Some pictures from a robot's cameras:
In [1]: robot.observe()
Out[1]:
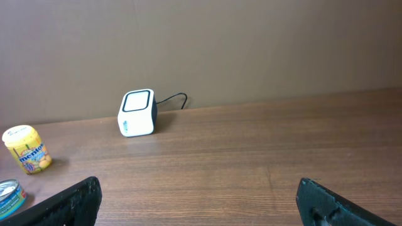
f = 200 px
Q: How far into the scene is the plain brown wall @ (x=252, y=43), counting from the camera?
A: 55.8 centimeters
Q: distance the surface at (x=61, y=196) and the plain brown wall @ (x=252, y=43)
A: 56.8 centimeters
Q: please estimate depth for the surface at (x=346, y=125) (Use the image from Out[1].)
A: 44.3 centimeters
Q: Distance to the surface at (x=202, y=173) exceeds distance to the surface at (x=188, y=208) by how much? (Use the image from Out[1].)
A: 6.4 centimeters
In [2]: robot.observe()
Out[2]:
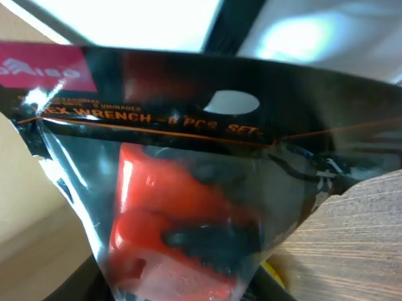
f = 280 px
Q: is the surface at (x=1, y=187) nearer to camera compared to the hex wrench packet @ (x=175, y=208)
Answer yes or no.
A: No
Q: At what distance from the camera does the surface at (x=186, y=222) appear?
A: 6.1 centimeters
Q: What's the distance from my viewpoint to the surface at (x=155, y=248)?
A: 6.0 centimeters
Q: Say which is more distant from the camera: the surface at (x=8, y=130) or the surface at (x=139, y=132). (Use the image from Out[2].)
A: The surface at (x=8, y=130)
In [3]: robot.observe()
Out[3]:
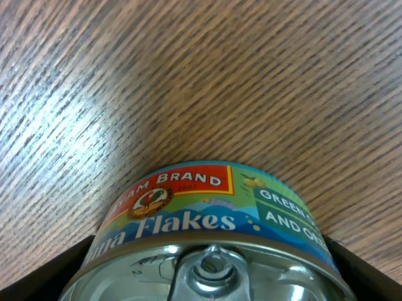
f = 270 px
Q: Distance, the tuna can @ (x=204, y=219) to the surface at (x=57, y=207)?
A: 5.7 centimeters
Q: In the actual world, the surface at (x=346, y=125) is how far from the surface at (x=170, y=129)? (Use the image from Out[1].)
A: 41.1 centimeters
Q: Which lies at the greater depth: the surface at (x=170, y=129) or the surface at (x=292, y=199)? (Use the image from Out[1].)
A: The surface at (x=170, y=129)
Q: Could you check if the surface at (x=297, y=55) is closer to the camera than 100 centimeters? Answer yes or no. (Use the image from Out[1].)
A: Yes
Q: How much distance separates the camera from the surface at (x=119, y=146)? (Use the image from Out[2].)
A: 6.3 centimeters
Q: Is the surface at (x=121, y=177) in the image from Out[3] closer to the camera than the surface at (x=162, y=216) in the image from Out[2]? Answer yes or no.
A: No
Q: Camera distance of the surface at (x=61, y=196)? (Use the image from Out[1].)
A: 7.1 centimeters
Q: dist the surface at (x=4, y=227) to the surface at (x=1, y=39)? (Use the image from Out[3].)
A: 6.6 centimeters
